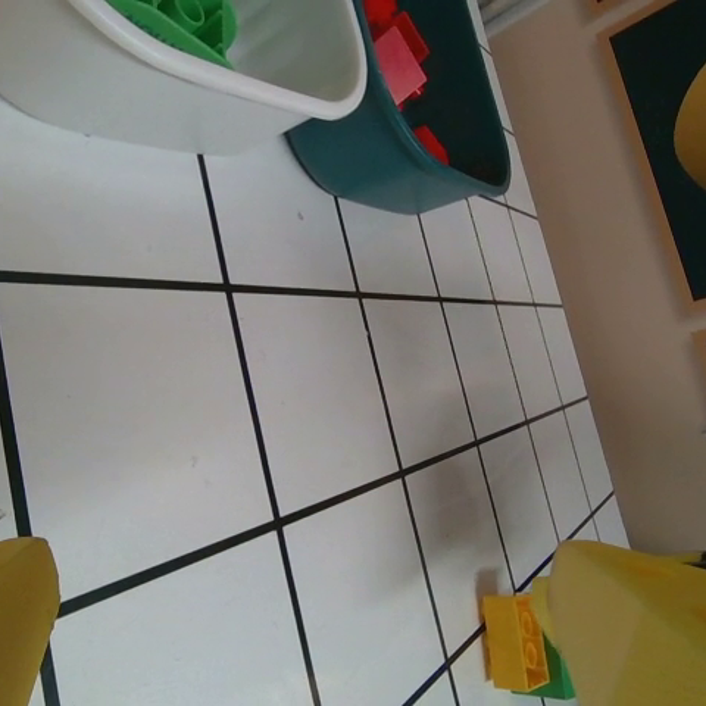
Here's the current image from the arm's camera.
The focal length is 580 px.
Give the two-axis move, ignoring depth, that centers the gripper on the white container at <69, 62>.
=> Depth aside, aligning with the white container needs a move of 6.7 centimeters left and 7.4 centimeters up.
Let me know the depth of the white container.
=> The camera sees the white container at a depth of 16.7 centimeters.
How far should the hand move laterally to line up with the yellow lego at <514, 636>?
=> Measured sideways from the fingers, the position of the yellow lego at <514, 636> is 12.0 centimeters right.
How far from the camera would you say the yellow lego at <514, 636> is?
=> The range from the camera to the yellow lego at <514, 636> is 32.1 centimeters.
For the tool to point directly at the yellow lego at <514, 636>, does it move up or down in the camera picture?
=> Seen from the hand camera, aiming at the yellow lego at <514, 636> calls for a shift down.
